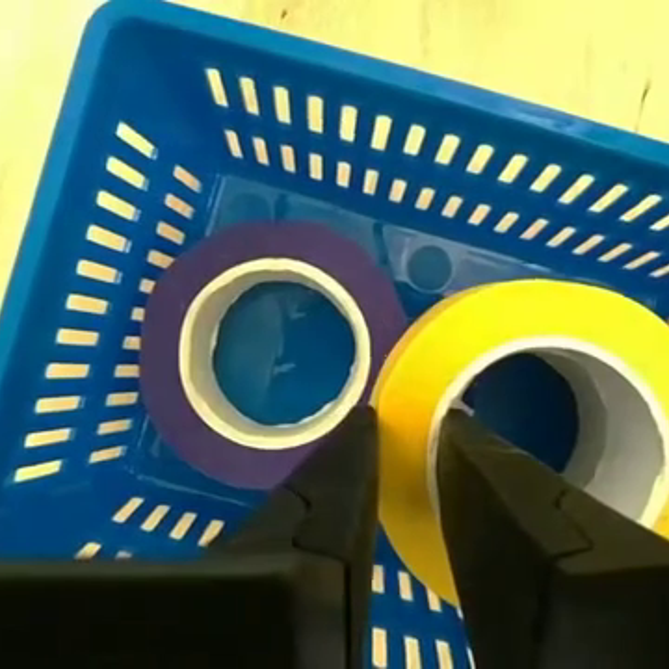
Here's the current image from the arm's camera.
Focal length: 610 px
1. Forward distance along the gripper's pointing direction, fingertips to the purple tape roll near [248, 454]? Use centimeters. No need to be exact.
About 2cm.
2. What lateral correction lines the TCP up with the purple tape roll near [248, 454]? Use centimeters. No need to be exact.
Left 3cm.
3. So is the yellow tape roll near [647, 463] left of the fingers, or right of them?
Right.
